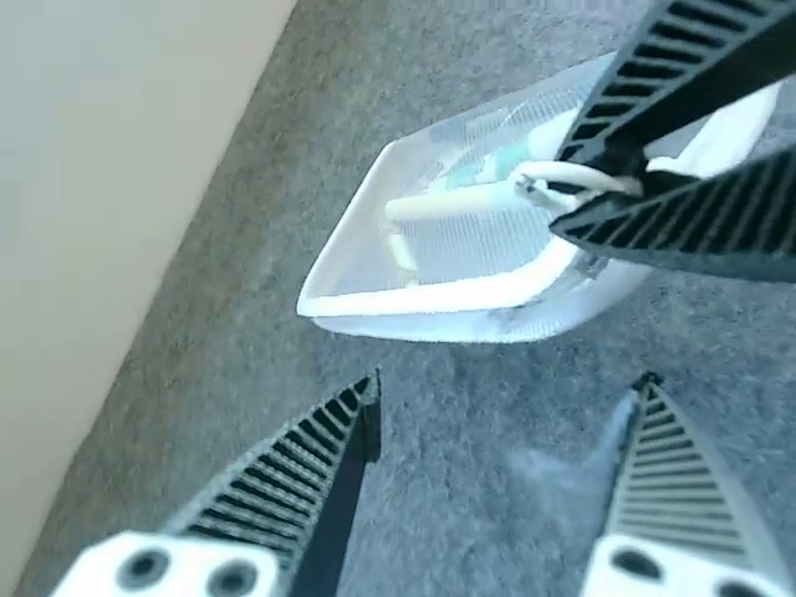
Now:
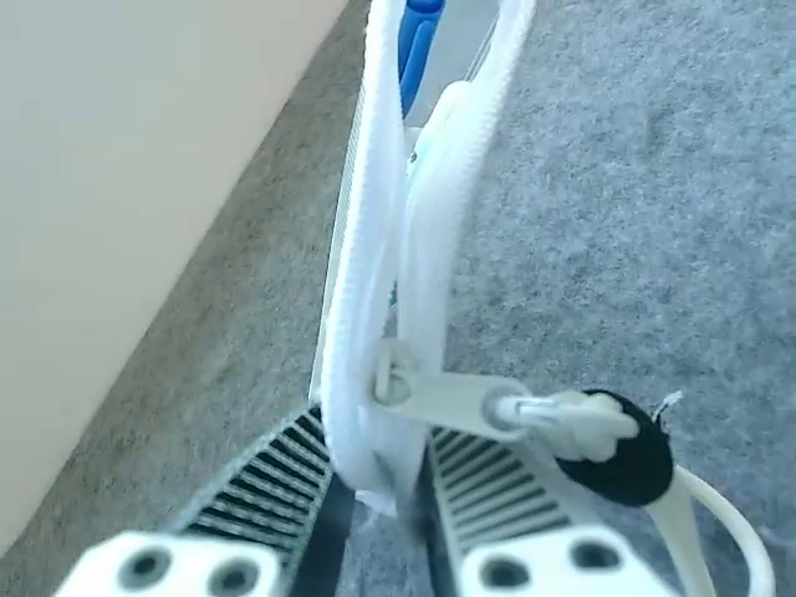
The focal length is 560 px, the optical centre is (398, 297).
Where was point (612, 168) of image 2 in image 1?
hidden
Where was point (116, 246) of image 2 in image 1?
[148, 163]
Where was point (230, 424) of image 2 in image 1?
[282, 325]
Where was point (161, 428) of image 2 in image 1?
[214, 332]
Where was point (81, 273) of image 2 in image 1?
[118, 190]
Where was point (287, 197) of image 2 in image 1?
[310, 108]
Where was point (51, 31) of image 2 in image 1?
out of view
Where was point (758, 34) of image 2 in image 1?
out of view
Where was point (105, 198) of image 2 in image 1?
[133, 115]
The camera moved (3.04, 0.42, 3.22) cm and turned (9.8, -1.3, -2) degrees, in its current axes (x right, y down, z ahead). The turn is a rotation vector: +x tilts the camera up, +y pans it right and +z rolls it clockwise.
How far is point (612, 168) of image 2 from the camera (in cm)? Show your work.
In image 1: hidden, so can't triangulate
Estimated depth ≈ 27.2 cm
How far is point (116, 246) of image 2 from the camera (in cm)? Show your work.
In image 1: (148, 163)
Lens distortion: small
Without the rotation = (148, 163) rotated by (-9.8, 1.3, 2) degrees = (172, 254)
Parallax in x = 172 − 116 = 56 px
Pixels from centre = 172 − 398 = -226 px
Depth = (focal length × move right − pixels from centre × move ahead) / parallax = (560 × 3.04 − (-226) × 3.22) / 56 = (1702.4 − (-727.72)) / 56 = 2430.12 / 56 = 43.4 cm
